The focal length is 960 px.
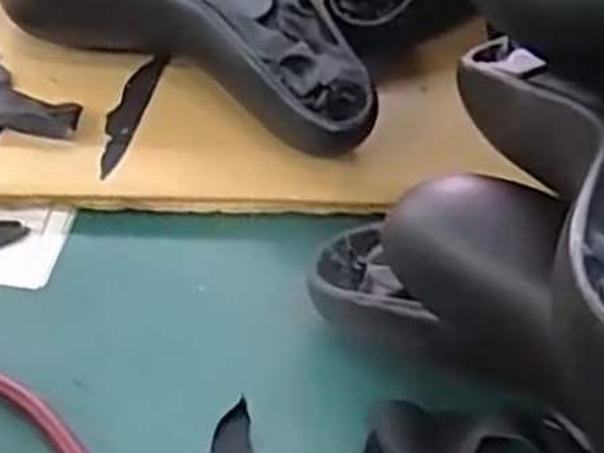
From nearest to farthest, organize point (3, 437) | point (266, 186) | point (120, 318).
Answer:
point (3, 437)
point (120, 318)
point (266, 186)

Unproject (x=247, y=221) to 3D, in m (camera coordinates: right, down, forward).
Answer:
(-0.027, -0.002, 0.467)

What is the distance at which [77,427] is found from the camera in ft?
1.271

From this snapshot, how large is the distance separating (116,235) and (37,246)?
3.8 centimetres

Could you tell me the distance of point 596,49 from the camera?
0.325 meters

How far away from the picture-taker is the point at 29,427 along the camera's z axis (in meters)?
0.387

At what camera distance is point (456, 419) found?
0.389 metres

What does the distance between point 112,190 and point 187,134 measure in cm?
5.0

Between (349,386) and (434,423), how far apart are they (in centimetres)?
4.0

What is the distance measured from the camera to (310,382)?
16.09 inches

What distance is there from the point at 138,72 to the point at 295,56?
111 mm

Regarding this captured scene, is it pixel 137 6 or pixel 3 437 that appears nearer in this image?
pixel 3 437

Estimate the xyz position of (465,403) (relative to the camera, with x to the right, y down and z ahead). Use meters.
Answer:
(0.066, 0.071, 0.393)

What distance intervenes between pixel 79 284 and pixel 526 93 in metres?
0.225

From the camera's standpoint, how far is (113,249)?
457 millimetres

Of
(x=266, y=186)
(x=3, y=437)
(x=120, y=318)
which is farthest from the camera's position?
(x=266, y=186)

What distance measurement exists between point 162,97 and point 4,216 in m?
0.105

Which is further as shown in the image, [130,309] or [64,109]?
[64,109]

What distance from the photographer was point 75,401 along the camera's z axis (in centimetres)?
39.8

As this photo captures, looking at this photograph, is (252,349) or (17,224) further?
(17,224)

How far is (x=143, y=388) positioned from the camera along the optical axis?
1.321 ft

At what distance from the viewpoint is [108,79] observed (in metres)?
0.523

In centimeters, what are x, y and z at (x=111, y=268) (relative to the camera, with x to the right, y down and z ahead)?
(-9.0, 2.0, 45.0)
